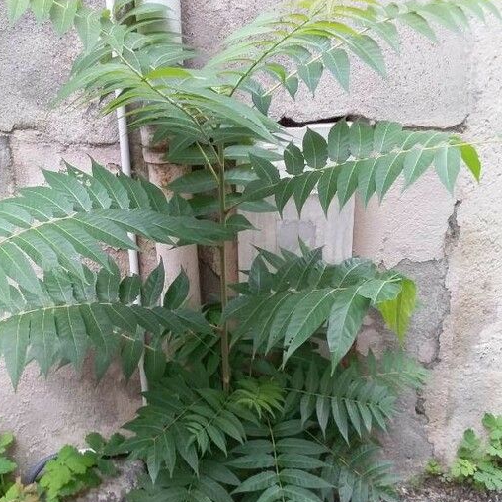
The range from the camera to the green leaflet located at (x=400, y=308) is 1.9 meters.
